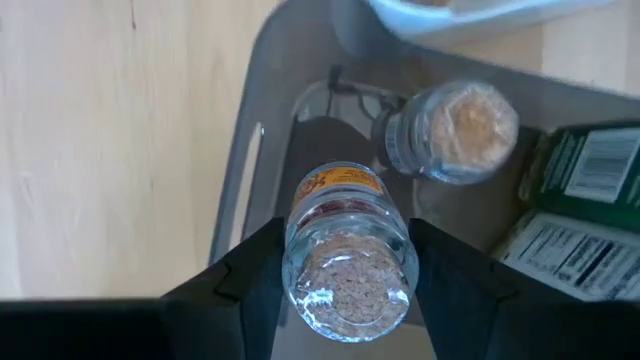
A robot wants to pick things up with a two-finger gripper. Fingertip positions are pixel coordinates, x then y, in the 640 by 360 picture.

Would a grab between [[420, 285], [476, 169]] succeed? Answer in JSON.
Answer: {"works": false, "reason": "finger_hits_object"}

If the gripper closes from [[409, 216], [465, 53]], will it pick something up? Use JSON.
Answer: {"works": true}

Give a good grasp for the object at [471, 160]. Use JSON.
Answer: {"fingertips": [[430, 68], [445, 203]]}

